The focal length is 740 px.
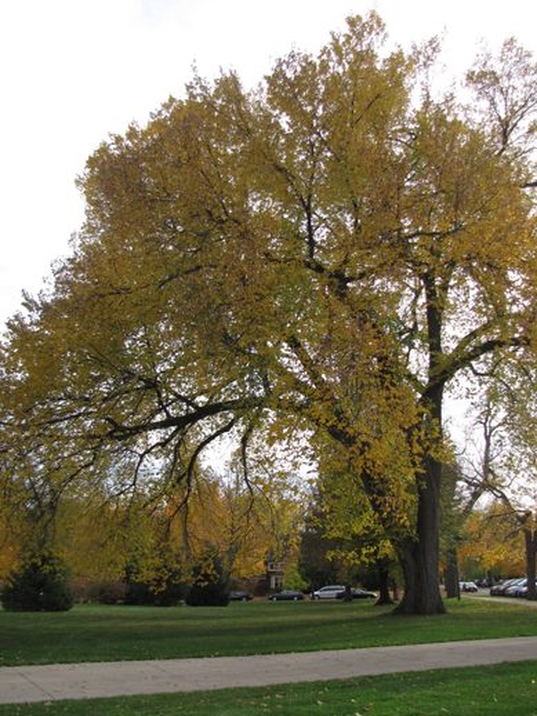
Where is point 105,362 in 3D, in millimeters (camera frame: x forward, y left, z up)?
(16087, 3531, -88)

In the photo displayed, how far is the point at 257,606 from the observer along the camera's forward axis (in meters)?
41.8

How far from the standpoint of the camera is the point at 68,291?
53.3 feet

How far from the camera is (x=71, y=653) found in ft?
44.8

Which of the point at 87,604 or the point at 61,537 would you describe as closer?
the point at 61,537

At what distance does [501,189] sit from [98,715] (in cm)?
1216

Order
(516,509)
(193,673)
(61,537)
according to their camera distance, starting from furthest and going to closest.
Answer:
1. (516,509)
2. (61,537)
3. (193,673)

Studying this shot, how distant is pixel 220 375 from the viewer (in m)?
15.5

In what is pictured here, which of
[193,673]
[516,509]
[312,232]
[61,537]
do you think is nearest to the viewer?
[193,673]

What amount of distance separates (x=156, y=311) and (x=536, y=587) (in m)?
38.1

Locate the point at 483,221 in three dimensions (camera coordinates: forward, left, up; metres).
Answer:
(14.21, -4.13, 2.62)

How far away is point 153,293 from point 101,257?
2020mm

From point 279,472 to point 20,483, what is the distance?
235 inches

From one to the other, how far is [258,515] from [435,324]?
22.9 feet

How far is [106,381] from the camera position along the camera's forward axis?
16.5 metres

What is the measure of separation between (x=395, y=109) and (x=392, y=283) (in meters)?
4.57

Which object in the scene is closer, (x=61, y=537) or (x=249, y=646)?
(x=249, y=646)

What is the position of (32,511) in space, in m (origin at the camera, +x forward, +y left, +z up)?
(17.68, 5.61, -3.64)

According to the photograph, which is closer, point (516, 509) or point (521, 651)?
point (521, 651)

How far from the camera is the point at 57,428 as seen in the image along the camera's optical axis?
16201mm

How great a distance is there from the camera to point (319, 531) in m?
43.7

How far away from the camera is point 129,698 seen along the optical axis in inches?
353

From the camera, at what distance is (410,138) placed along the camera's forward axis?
1897cm
